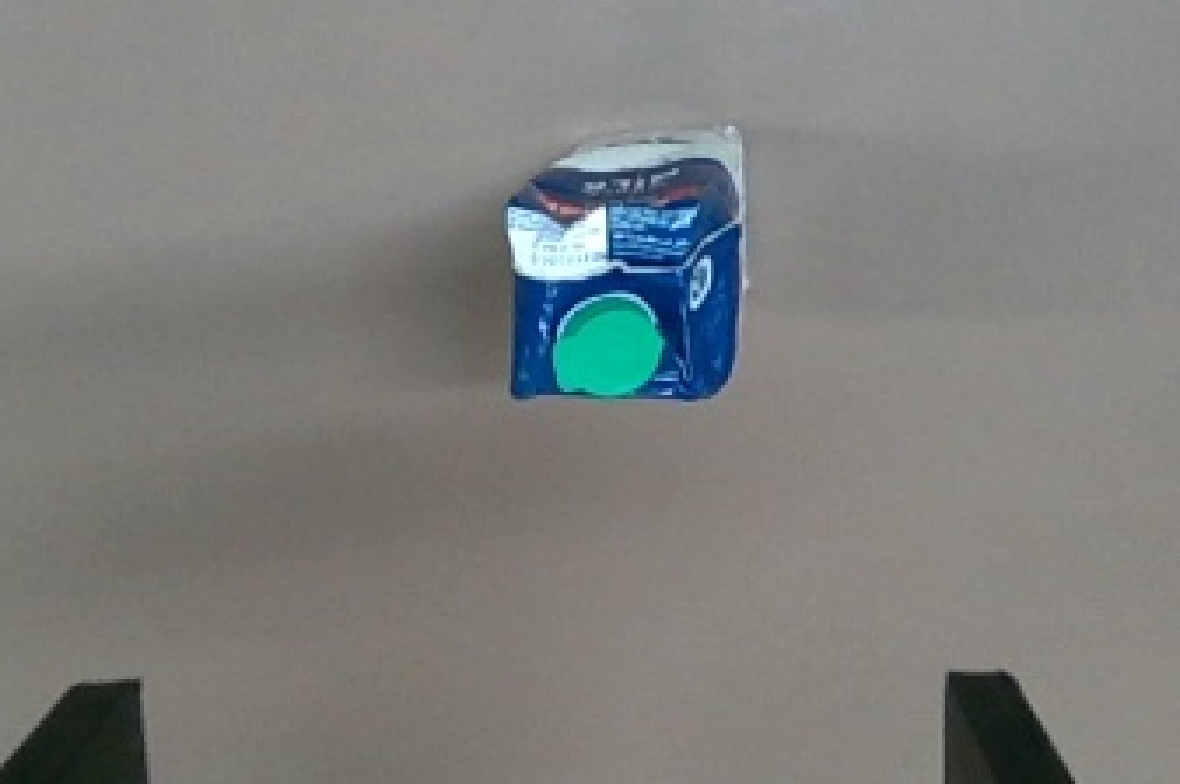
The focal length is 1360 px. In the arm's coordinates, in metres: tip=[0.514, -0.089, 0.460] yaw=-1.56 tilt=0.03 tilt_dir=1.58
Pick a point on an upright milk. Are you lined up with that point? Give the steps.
Upright milk: pixel (618, 278)
Where the gripper would land: (617, 300)
Offset right in the picture ≈ 0.000 m
Offset up in the picture ≈ 0.007 m
Picture right, in the arm's axes = (cos(yaw), sin(yaw)) = (cos(-1.56), sin(-1.56)) = (0.011, -1.000)
Picture up, in the arm's axes = (-sin(yaw), cos(yaw)) = (1.000, 0.011)
Move = offset right × picture right + offset up × picture up = 0.000 × (0.011, -1.000) + 0.007 × (1.000, 0.011) = (0.007, 0.000) m
Target = tip + move = (0.514, -0.089) + (0.007, 0.000) = (0.521, -0.089) m
Length of the move = √(0.007² + 0.000²) = 0.007 m
Lined up (within 0.02 m)? 0.007 < 0.02, so yes
